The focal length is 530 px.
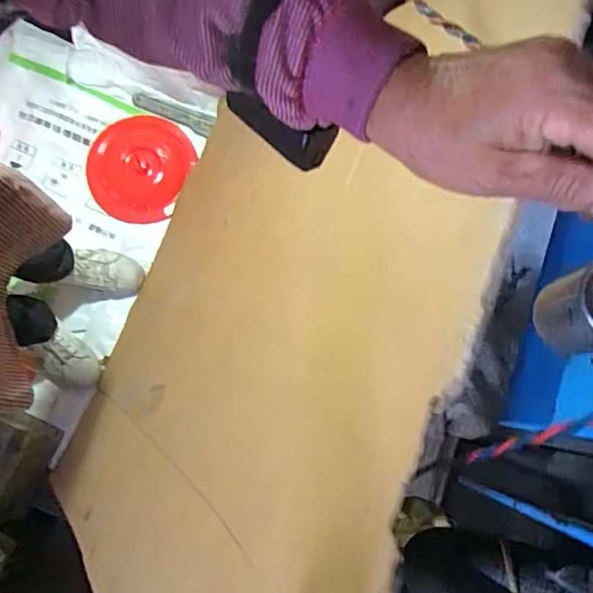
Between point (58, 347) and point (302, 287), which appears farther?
point (58, 347)

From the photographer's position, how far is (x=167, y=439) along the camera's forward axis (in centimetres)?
80.6

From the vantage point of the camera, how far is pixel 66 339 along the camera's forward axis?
1.124 m

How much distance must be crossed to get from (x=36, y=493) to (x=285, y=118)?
3.537 feet

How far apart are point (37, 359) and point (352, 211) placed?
73.5cm

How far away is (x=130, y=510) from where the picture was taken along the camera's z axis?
850 millimetres

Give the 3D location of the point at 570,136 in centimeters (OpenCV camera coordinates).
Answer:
(10.8, -6.3, 21.1)

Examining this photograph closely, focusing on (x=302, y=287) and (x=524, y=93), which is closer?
(x=524, y=93)

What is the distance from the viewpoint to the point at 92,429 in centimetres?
104.1

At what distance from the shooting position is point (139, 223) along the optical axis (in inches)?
48.58

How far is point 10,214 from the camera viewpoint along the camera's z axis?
68.3 cm

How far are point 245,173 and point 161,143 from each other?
26.1 centimetres

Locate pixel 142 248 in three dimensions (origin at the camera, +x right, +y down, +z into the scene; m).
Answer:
(-0.353, -0.110, 1.226)

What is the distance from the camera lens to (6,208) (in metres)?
0.668

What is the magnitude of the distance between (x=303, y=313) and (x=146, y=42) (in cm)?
54.7

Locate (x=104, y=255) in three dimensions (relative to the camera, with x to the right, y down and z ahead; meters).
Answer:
(-0.419, -0.089, 1.166)

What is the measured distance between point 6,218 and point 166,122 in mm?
660

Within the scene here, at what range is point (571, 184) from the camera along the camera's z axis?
22.7 centimetres

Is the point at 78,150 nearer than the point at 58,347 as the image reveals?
No

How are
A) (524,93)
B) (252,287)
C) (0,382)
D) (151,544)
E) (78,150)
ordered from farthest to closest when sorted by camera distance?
(78,150), (252,287), (151,544), (0,382), (524,93)

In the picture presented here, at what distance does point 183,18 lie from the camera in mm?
272

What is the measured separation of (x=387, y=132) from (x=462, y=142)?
4.2cm

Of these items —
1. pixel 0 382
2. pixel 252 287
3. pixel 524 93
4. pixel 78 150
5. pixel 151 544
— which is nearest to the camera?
pixel 524 93
